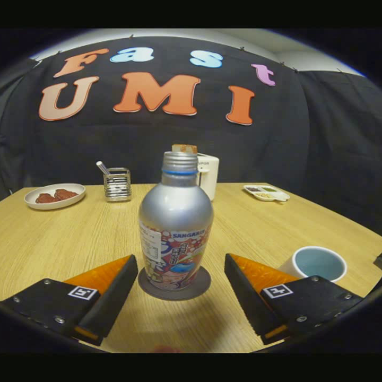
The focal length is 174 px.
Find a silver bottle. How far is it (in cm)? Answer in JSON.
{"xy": [175, 225], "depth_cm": 15.2}
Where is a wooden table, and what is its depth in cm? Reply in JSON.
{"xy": [44, 239], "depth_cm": 29.5}
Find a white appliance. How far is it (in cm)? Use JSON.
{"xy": [208, 174], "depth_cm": 50.0}
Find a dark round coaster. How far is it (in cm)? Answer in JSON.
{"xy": [174, 289], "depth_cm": 20.5}
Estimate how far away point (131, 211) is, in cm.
47.2
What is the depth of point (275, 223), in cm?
40.7
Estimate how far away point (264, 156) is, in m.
0.920
